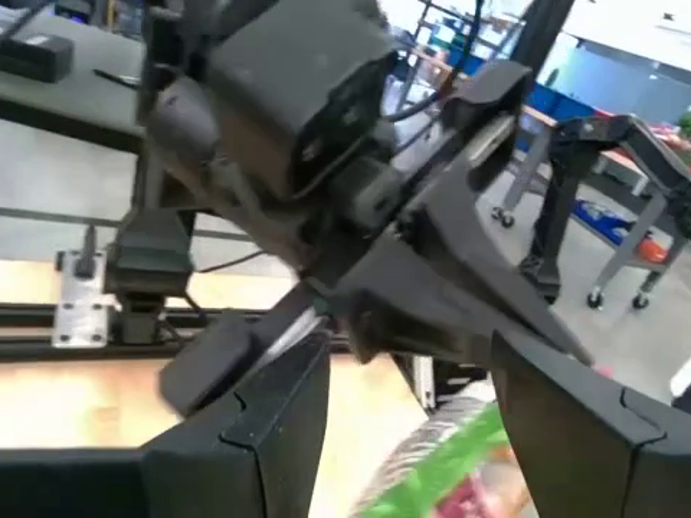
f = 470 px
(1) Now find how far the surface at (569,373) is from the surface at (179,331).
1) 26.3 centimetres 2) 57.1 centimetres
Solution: 2) 57.1 centimetres
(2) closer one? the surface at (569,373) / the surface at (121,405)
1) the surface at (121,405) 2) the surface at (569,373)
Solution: 2) the surface at (569,373)
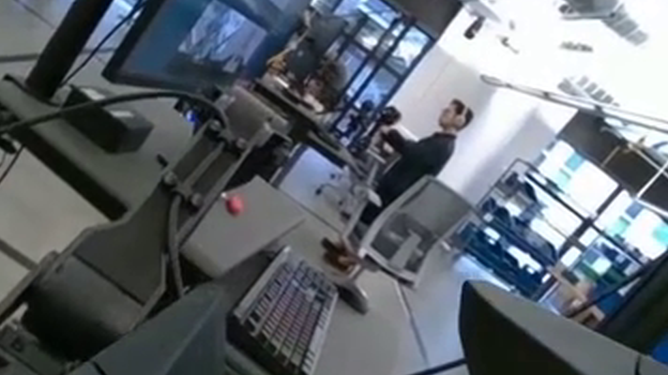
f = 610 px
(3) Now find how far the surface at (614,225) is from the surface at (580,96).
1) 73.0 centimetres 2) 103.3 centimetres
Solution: 2) 103.3 centimetres
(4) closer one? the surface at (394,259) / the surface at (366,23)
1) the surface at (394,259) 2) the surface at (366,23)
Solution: 1) the surface at (394,259)
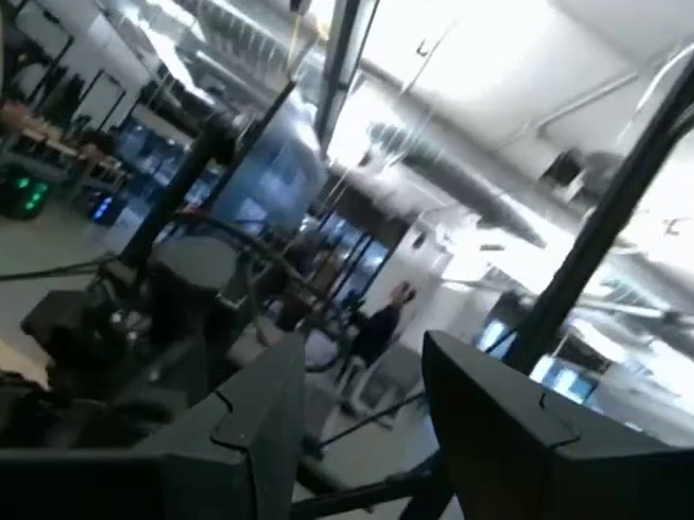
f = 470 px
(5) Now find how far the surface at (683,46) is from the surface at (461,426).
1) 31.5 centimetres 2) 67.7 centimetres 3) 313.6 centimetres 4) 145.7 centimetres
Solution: 3) 313.6 centimetres
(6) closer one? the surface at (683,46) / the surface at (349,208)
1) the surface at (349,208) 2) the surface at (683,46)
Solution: 2) the surface at (683,46)
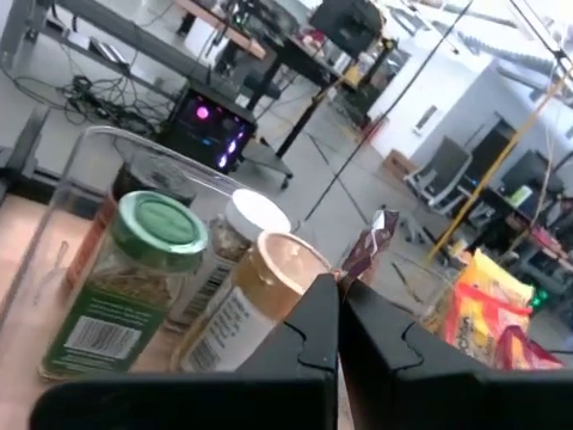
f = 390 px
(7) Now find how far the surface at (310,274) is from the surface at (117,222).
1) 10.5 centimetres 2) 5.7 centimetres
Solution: 1) 10.5 centimetres
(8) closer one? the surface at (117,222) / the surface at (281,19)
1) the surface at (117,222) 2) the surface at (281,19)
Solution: 1) the surface at (117,222)
